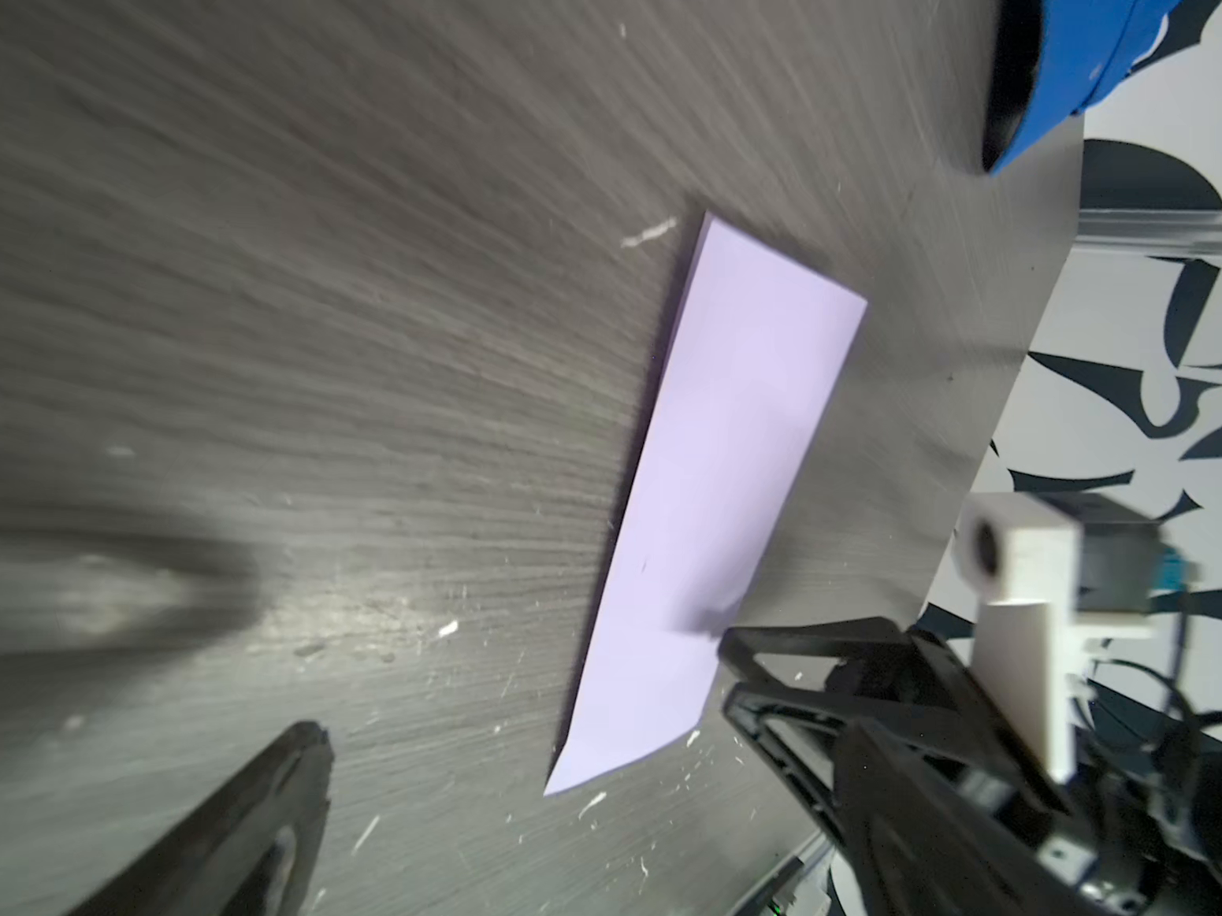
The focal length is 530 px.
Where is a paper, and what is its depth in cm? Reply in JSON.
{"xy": [766, 326], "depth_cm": 20.5}
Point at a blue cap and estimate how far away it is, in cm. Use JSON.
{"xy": [1071, 47], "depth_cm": 26.1}
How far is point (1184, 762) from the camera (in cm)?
19.0
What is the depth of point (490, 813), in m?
0.18
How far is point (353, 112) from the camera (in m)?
0.09
